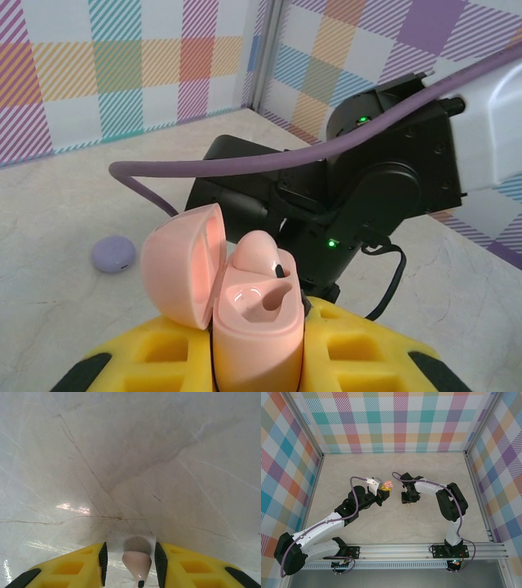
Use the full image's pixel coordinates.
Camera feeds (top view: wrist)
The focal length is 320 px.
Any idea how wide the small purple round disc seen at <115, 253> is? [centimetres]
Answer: 4.9 centimetres
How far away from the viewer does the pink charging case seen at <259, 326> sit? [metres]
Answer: 0.065 metres
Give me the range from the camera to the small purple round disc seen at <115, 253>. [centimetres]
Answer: 38.3 centimetres
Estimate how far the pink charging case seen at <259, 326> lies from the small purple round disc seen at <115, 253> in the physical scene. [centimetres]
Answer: 36.4 centimetres
